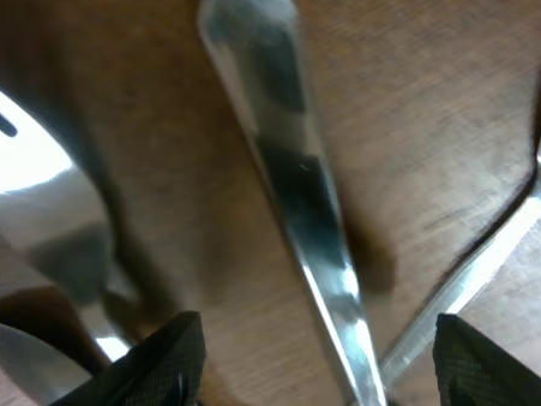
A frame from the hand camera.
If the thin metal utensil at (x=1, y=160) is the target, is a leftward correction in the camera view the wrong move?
No.
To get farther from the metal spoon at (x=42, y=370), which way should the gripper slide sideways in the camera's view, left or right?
Right.
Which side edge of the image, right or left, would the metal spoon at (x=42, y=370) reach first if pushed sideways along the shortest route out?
Left.
